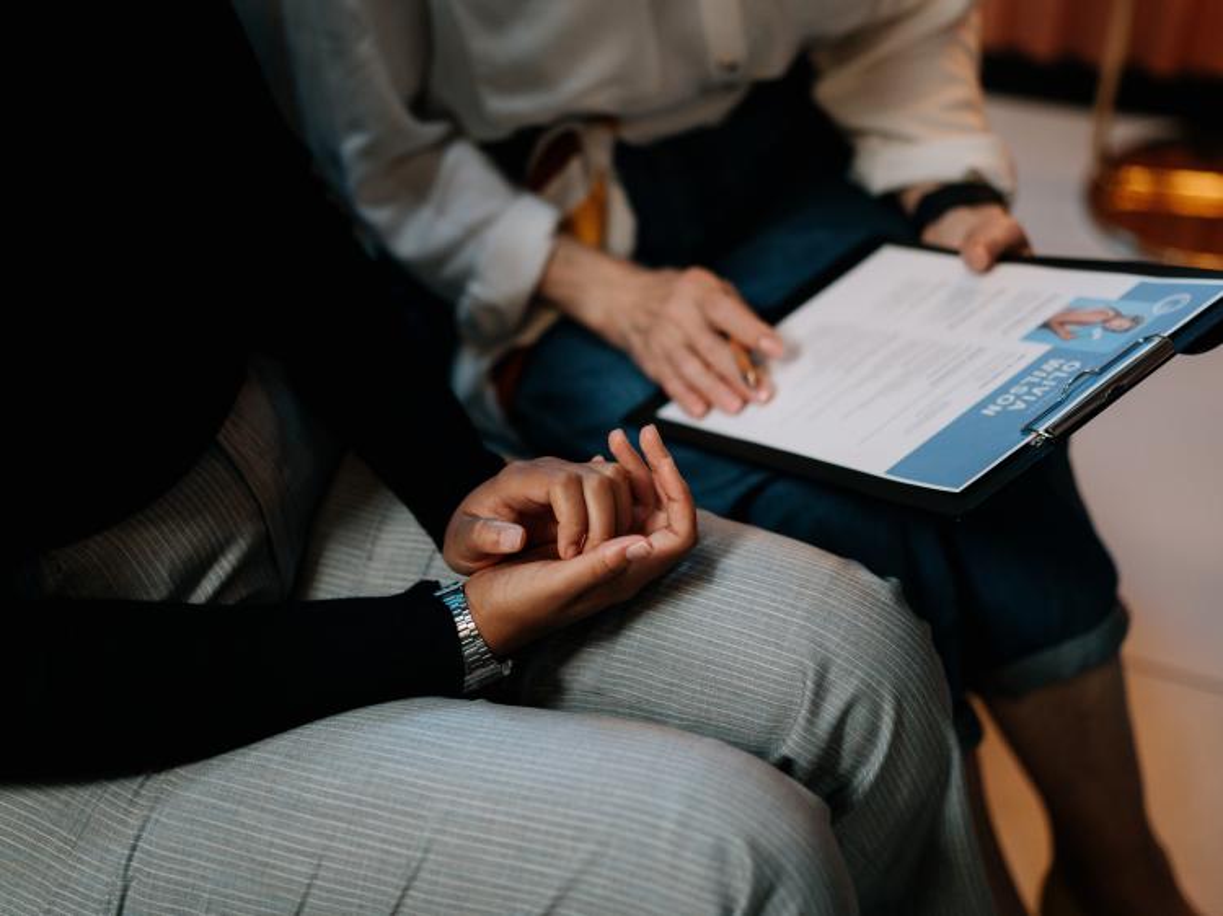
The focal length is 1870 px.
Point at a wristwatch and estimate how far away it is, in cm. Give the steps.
Location: (472, 642)
Opposite edges: (449, 585), (488, 683)
Size in the image = √((488 - 449)² + (683 - 585)²) = 105 px
Physical size ≈ 5.9 cm
Distance from the camera = focal length × physical size / size in the image = 1870 × 5.9 / 105 = 105.1 cm
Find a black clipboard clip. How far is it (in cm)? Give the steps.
Location: (1099, 388)
Opposite edges: (1033, 435), (1170, 338)
Size in the image = √((1170 - 1033)² + (435 - 338)²) = 168 px
Physical size ≈ 9.4 cm
Distance from the camera = focal length × physical size / size in the image = 1870 × 9.4 / 168 = 104.6 cm
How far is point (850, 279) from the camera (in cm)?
127.5
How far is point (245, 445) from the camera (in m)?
1.118
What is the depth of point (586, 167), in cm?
134.1
